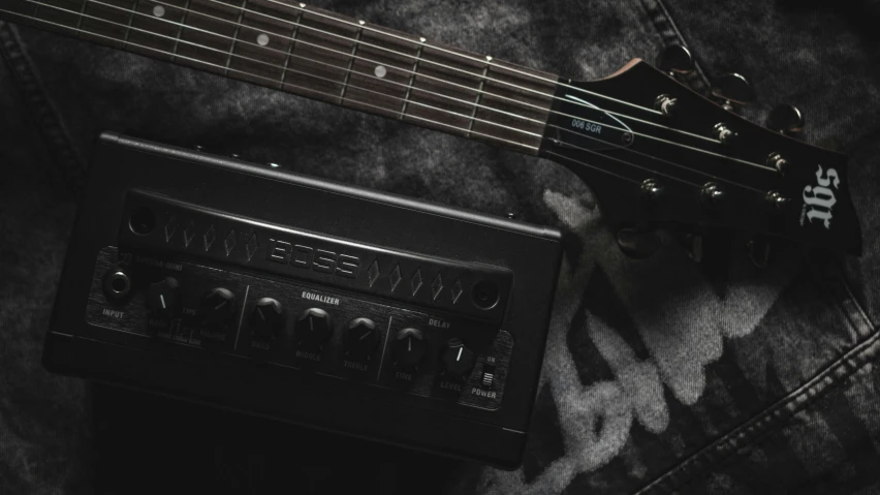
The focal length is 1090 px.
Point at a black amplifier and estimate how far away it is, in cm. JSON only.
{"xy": [304, 299], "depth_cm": 53.8}
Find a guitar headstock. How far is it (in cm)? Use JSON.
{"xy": [696, 161], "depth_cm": 55.7}
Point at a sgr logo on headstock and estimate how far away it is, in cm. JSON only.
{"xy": [820, 197], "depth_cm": 56.5}
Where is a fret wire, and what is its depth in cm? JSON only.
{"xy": [290, 50], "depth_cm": 55.8}
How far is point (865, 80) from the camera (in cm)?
61.4
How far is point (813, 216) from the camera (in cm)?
56.4
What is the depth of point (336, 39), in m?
0.558
